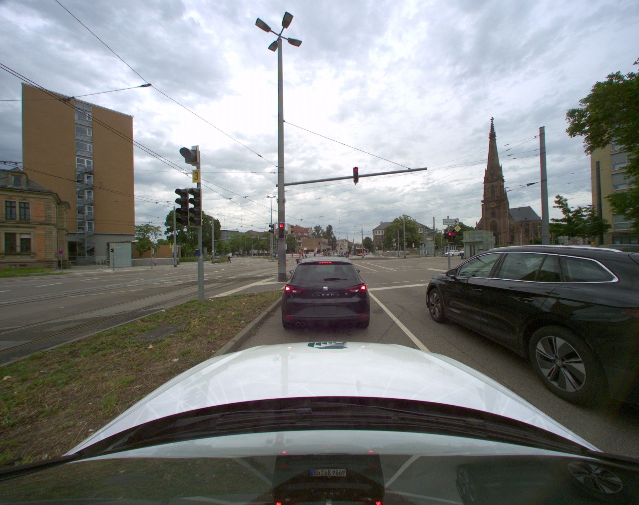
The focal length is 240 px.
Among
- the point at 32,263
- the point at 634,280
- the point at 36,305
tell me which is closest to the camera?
the point at 634,280

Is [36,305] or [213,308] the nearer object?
[213,308]

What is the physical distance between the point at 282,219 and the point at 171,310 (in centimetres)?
758

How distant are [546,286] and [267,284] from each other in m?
10.7

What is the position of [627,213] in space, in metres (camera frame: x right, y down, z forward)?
(33.70, -4.15, 26.54)

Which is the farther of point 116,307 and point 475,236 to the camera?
point 475,236

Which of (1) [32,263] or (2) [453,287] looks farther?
(1) [32,263]

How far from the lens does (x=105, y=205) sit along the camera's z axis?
5823 centimetres

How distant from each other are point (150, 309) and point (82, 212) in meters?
69.8

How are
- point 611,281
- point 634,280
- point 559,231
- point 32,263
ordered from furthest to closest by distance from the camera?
point 32,263, point 559,231, point 611,281, point 634,280

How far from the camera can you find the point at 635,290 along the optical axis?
2.05 metres

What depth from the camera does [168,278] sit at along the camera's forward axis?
1856 cm

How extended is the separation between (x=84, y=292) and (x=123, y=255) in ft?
122

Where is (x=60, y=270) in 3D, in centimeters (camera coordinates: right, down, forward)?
(-3835, 283, 3473)

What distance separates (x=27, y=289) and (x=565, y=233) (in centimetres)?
3829

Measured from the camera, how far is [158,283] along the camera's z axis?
14855mm

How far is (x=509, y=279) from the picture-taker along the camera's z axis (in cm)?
333

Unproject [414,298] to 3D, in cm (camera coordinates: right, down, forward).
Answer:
(295, 152, 778)

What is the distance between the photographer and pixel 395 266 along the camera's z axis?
1010 inches

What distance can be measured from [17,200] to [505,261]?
52.0 meters

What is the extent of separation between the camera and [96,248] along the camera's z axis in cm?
5724

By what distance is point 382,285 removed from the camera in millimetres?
11300

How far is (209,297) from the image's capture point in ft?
28.5
